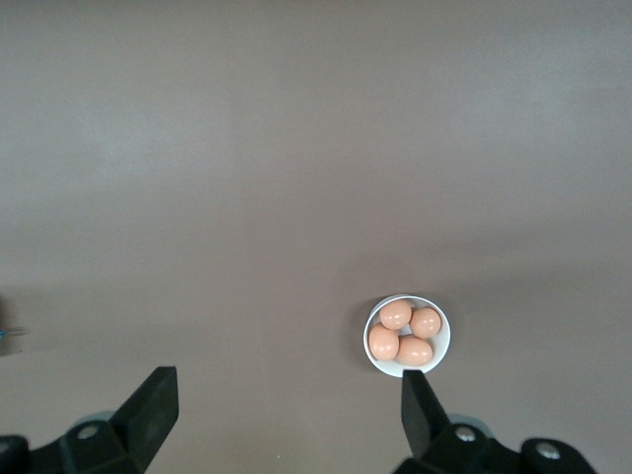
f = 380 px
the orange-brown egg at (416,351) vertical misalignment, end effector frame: 0.134 meters down.
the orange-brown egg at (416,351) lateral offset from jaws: 0.148 meters right.
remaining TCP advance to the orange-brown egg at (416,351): 0.342 meters.
